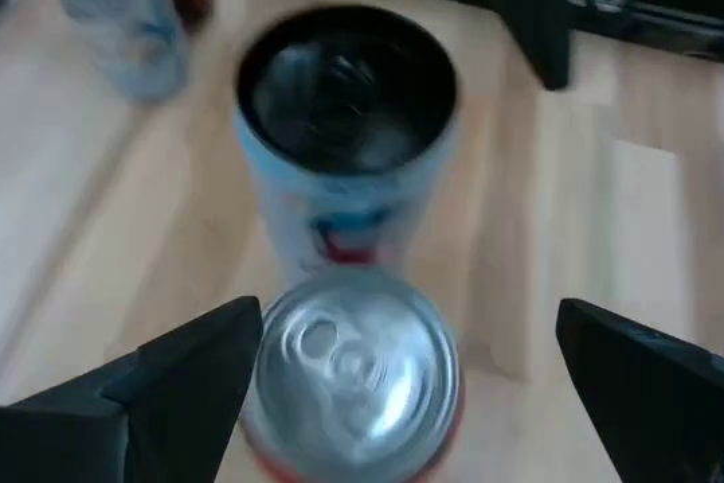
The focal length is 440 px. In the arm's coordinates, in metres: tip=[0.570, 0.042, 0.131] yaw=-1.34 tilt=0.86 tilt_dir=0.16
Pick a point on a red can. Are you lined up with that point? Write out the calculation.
Red can: pixel (355, 369)
Going straight down, the gripper lands at: (409, 323)
Error right in the picture ~ -0.014 m
Error up in the picture ~ -0.011 m
Picture right, in the arm's axes = (cos(yaw), sin(yaw)) = (cos(-1.34), sin(-1.34)) = (0.229, -0.973)
Picture up, in the arm's axes = (-sin(yaw), cos(yaw)) = (0.973, 0.229)
Move = error right * picture right + error up * picture up = -0.014 * (0.229, -0.973) + (-0.011) * (0.973, 0.229) = (-0.014, 0.011) m
Goal = tip + move = (0.570, 0.042) + (-0.014, 0.011) = (0.556, 0.053) m
Length of the move = sqrt((-0.014)**2 + 0.011**2) = 0.018 m
Lined up (within 0.02 m)? 0.018 < 0.02, so yes
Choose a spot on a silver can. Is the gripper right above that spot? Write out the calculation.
Silver can: pixel (340, 133)
Going straight down, the gripper lands at: (409, 323)
Error right in the picture ~ -0.020 m
Error up in the picture ~ 0.037 m
Picture right, in the arm's axes = (cos(yaw), sin(yaw)) = (cos(-1.34), sin(-1.34)) = (0.229, -0.973)
Picture up, in the arm's axes = (-sin(yaw), cos(yaw)) = (0.973, 0.229)
Move = error right * picture right + error up * picture up = -0.020 * (0.229, -0.973) + 0.037 * (0.973, 0.229) = (0.031, 0.028) m
Goal = tip + move = (0.570, 0.042) + (0.031, 0.028) = (0.601, 0.070) m
Length of the move = sqrt(0.031**2 + 0.028**2) = 0.042 m
Lined up (within 0.02 m)? 0.042 >= 0.02, so no
